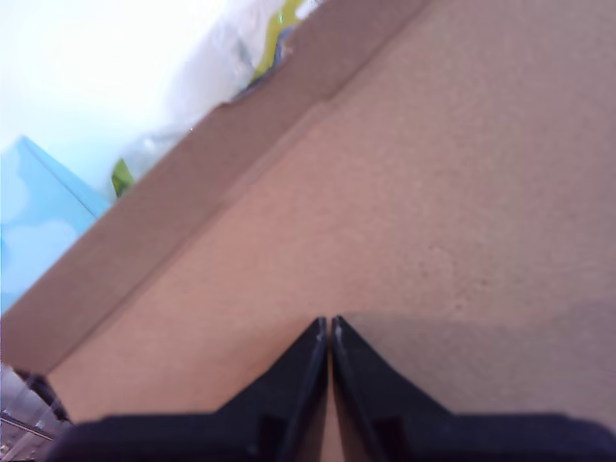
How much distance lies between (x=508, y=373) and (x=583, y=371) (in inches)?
0.76

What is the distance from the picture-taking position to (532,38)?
0.145 m

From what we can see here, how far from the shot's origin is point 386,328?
13.9cm

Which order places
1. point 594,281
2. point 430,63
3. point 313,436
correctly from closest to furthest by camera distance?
point 313,436
point 594,281
point 430,63

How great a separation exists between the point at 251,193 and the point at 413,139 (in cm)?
6.6

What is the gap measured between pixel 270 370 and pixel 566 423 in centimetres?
5.9

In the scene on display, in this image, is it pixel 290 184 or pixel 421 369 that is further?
pixel 290 184

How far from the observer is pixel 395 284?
14.5 cm

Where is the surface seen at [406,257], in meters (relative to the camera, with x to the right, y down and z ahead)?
(0.031, 0.007, 0.147)

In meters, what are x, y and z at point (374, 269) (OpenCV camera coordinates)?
(0.021, 0.011, 0.149)

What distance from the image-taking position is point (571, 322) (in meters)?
0.125

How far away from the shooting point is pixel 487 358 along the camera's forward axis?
0.129 m

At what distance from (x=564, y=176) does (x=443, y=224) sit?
1.53 inches

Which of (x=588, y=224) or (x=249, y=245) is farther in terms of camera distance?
(x=249, y=245)

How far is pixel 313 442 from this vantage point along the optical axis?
0.100 m

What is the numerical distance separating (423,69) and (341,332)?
0.103 m

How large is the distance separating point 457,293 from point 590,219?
0.146 ft

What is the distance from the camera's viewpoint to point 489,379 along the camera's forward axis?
127 mm

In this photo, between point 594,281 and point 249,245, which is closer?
point 594,281

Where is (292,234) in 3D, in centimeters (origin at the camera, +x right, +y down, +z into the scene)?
(-0.9, -0.1, 16.4)

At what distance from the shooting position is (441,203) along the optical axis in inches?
5.81

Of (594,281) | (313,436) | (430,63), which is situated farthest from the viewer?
(430,63)

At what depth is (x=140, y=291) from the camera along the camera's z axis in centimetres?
18.3
